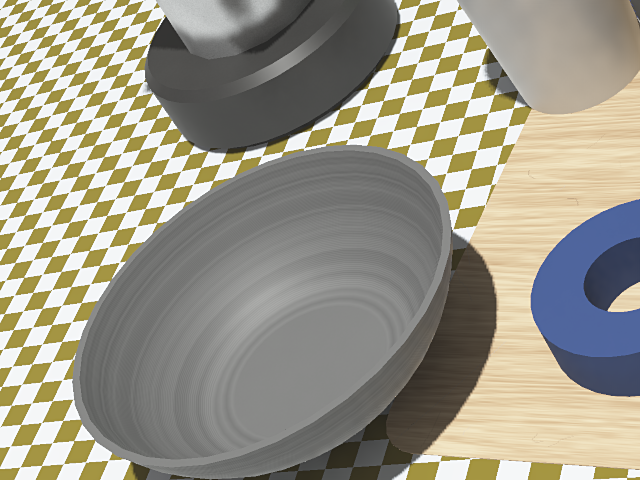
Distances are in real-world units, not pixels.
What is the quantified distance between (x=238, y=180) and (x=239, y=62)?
9.8 cm

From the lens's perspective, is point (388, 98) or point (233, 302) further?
point (388, 98)

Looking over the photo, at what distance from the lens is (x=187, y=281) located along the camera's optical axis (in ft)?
1.952

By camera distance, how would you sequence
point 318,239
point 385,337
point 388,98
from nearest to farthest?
point 385,337 → point 318,239 → point 388,98

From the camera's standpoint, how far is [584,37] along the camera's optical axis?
22.71 inches

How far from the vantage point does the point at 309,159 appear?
22.99 inches

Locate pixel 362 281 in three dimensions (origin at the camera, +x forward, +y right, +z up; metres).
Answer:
(0.579, 0.016, -0.015)

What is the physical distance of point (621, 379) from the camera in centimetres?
48.3

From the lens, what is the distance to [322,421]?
1.580 feet

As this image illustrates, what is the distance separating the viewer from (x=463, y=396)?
20.54 inches

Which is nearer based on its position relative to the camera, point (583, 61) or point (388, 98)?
point (583, 61)

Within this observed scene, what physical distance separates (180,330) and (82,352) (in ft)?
0.141

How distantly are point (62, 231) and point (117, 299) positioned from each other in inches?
5.63

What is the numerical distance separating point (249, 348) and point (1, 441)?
114 mm

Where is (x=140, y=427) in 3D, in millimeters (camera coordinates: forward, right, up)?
(549, -62, -65)

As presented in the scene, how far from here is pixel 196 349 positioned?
586 mm

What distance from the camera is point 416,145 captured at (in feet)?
2.084
